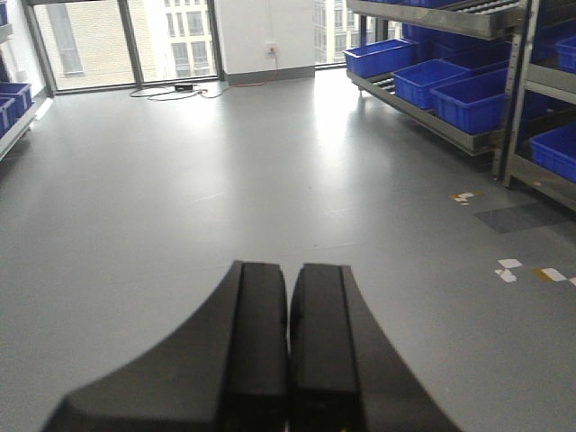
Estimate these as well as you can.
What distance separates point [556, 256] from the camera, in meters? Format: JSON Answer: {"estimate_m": 1.59}
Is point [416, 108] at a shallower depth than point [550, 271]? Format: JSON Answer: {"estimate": false}
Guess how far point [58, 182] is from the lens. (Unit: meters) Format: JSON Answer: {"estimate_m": 2.40}
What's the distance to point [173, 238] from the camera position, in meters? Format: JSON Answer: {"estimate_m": 1.81}
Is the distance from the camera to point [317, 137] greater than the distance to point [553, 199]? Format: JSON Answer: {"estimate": true}
